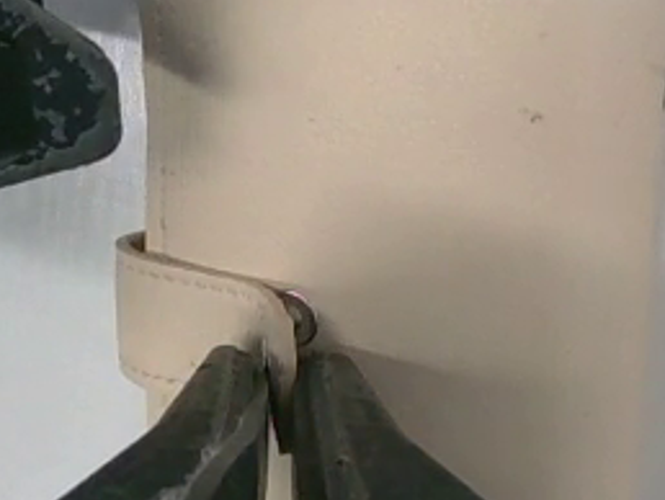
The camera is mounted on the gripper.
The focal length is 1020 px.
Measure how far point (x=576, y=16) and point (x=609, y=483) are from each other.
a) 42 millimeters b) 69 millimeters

b

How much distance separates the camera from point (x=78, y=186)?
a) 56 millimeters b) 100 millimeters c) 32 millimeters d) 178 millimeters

d

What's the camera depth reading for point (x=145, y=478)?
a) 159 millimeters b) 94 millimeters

b

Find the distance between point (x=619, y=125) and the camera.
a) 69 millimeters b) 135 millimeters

b

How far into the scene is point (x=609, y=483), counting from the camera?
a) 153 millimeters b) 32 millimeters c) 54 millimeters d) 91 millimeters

a

